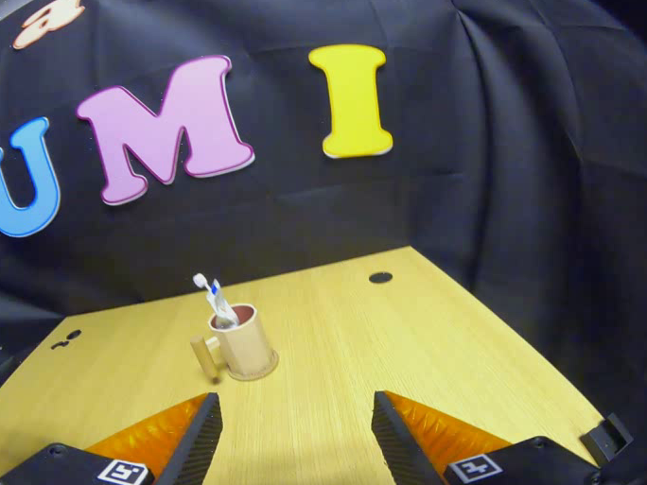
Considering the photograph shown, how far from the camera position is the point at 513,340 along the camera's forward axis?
38.6cm

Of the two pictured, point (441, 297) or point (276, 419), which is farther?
point (441, 297)

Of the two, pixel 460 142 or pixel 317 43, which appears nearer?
pixel 317 43

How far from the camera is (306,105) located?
593 millimetres

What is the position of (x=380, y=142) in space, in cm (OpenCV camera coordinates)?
(13.7, -26.3, 66.4)

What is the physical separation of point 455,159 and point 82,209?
0.926 meters

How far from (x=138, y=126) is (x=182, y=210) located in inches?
9.51

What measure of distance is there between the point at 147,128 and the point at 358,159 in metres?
0.469

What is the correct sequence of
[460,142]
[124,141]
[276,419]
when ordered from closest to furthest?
[276,419]
[124,141]
[460,142]

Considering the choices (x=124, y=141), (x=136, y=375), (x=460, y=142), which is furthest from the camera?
(x=460, y=142)

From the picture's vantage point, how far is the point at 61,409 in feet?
1.000

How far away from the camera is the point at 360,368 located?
40.7 centimetres

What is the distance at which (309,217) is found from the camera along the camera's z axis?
715 mm

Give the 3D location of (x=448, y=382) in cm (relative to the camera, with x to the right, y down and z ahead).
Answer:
(17.5, 20.5, 34.3)

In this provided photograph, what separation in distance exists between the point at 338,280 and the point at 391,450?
1.947ft

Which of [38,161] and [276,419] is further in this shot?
[38,161]

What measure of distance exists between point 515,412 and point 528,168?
1.967ft

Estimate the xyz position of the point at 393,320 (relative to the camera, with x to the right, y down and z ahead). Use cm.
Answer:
(12.7, 15.3, 50.9)

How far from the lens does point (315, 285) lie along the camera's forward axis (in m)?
0.682

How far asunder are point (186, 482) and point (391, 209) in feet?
2.430

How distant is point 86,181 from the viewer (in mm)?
522

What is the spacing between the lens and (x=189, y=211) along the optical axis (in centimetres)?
63.4

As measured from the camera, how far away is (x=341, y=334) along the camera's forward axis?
0.496 m
